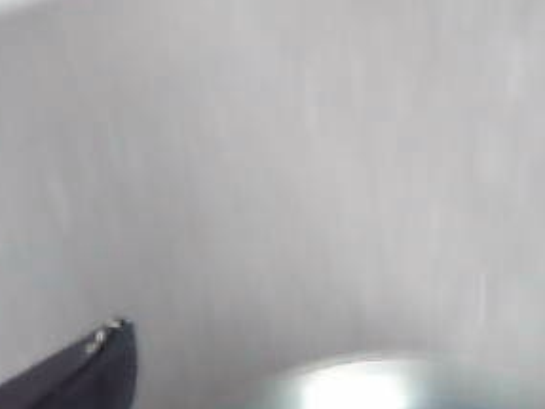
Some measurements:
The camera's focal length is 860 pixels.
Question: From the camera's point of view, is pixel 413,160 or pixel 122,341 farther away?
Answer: pixel 413,160

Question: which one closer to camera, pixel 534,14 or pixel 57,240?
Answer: pixel 57,240

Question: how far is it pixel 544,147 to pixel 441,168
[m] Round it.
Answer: 0.08

